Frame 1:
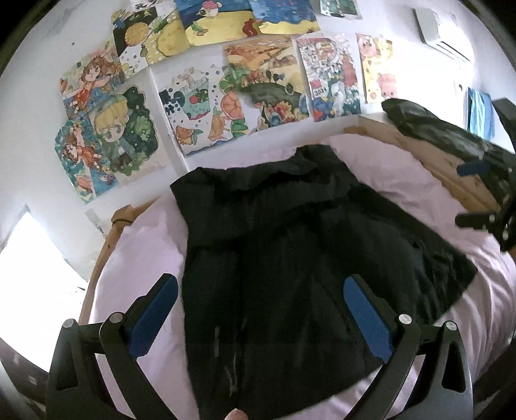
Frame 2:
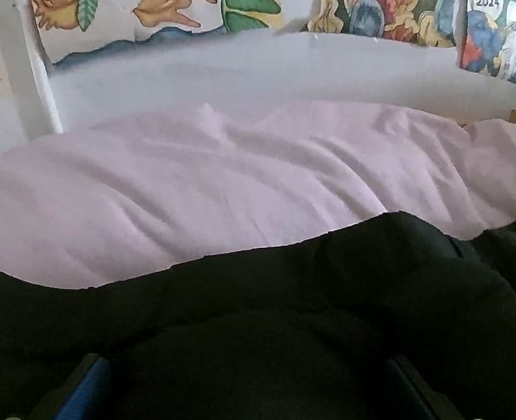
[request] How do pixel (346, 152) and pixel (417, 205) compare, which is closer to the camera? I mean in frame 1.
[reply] pixel (417, 205)
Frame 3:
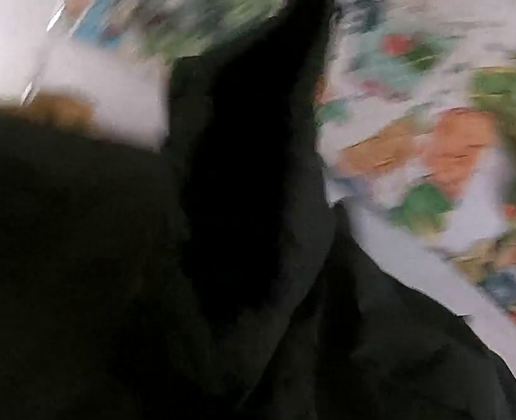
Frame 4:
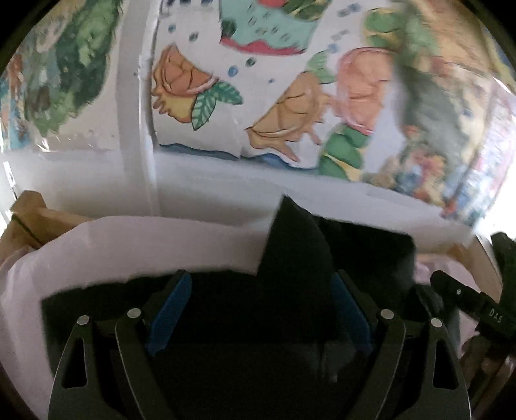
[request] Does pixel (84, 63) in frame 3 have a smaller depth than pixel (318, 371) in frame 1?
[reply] no
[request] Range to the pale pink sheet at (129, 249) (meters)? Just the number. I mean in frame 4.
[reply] 0.172
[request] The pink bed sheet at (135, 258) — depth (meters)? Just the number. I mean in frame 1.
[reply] 0.380
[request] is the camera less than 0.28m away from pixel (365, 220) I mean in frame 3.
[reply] no
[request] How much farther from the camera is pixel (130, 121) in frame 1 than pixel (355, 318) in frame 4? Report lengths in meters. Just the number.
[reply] 0.474
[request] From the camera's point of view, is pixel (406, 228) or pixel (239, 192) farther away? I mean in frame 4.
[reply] pixel (406, 228)
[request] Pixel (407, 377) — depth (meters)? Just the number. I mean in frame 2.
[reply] 0.088
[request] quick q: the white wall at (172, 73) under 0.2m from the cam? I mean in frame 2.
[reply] no
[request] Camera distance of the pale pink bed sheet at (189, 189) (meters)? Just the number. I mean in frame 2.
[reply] 0.192
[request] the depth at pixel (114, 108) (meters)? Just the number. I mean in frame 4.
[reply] 0.160
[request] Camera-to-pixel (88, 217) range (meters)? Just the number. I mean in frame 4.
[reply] 0.270
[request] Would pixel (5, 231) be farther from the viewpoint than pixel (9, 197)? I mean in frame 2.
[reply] no
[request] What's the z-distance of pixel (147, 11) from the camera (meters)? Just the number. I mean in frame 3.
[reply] 0.562
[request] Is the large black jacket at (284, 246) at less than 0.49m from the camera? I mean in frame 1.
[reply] yes
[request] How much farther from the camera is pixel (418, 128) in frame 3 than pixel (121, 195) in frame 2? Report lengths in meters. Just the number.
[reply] 0.251
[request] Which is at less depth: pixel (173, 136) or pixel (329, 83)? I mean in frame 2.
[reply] pixel (173, 136)
